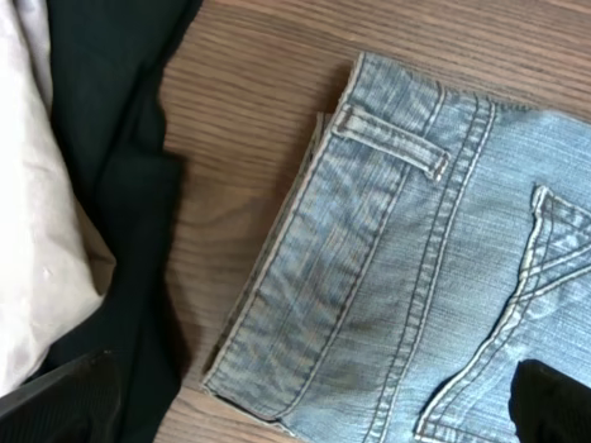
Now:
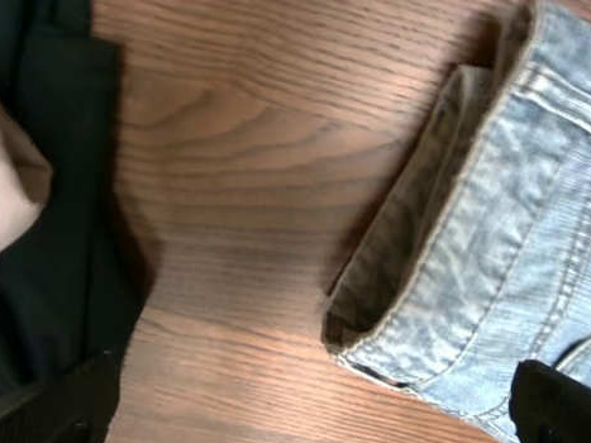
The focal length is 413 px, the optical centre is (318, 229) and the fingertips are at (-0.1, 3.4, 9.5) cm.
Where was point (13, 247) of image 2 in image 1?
[76, 331]
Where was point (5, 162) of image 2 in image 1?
[83, 260]
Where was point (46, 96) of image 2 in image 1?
[120, 201]
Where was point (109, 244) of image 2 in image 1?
[156, 329]
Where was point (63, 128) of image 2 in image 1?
[130, 227]
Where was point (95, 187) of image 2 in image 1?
[150, 279]
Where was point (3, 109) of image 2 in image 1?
[84, 213]
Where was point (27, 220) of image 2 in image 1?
[91, 307]
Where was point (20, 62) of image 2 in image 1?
[103, 173]
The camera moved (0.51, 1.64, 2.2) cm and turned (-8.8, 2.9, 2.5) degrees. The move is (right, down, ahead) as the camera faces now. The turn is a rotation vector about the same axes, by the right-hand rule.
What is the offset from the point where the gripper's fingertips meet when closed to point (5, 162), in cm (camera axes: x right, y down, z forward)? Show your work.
Match in image 1: (83, 260)
Lens distortion: small
Corrected for the turn = (83, 260) rotated by (8.8, -2.9, -2.5) degrees = (55, 207)
Parallax in x = 55 - 5 = 50 px
Pixels from centre = 55 - 318 = -263 px
Depth = (focal length * move right - pixels from centre * move ahead) / parallax = (413 * 0.51 - (-263) * 2.2) / 50 = (210.63 - (-578.6)) / 50 = 789.23 / 50 = 15.8 cm
Right of the camera = (x - centre x) * depth / focal length = (5 - 318) * 15.8 / 413 = -12.0 cm
Down from the camera = (y - centre y) * depth / focal length = (162 - 229) * 15.8 / 413 = -2.6 cm
From the fingertips = (right, down, depth) - fingertips = (-12.0, -2.6, 15.8) - (-0.1, 3.4, 9.5) = (-11.9, -6.0, 6.3) cm
Between the fingers? no
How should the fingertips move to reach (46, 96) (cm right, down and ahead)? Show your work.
Match in image 1: (120, 201)
Lens distortion: small
Corrected for the turn = (120, 201) rotated by (8.8, -2.9, -2.5) degrees = (86, 144)
Parallax in y = 144 - 96 = 48 px
Pixels from centre = 144 - 229 = -85 px
Depth = (focal length * move down - pixels from centre * move ahead) / parallax = (413 * 1.64 - (-85) * 2.2) / 48 = (677.32 - (-187)) / 48 = 864.32 / 48 = 18.0 cm
Right of the camera: about -12.0 cm
Down from the camera: about -5.9 cm
From the fingertips = (right, down, depth) - fingertips = (-12.0, -5.9, 18.0) - (-0.1, 3.4, 9.5) = (-11.9, -9.3, 8.5) cm
Between the fingers? no
